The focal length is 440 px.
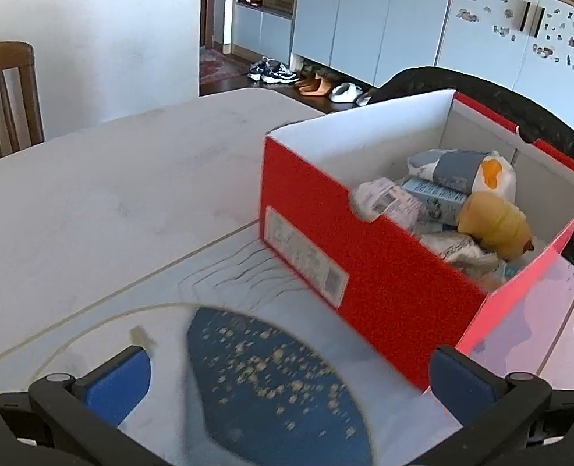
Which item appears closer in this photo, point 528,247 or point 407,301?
point 407,301

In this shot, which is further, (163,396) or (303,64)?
(303,64)

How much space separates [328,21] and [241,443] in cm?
249.0

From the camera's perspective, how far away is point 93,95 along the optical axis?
1.141m

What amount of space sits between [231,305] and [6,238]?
0.244 meters

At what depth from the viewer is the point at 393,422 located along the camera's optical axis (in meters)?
0.277

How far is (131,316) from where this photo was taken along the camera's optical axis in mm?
325

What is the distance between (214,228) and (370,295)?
17.5 cm

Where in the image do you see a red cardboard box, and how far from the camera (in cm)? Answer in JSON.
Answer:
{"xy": [389, 277], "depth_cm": 28.3}

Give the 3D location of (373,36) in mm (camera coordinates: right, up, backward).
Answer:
(463, 1062, -2160)

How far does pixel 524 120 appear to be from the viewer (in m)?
0.686

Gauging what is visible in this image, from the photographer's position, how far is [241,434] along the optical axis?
0.262m

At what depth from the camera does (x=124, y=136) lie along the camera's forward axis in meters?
0.531

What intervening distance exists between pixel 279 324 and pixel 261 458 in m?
0.111

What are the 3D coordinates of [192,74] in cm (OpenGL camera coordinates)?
(-31.1, 52.6, -135.9)

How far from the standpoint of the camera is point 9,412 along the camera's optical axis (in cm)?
7.7

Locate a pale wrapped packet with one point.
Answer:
(386, 202)

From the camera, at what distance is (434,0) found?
5.927ft

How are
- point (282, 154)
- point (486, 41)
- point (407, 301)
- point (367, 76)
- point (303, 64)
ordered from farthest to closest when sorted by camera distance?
point (303, 64)
point (367, 76)
point (486, 41)
point (282, 154)
point (407, 301)

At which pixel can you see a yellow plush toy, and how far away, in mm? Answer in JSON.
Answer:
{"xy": [496, 222], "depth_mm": 355}
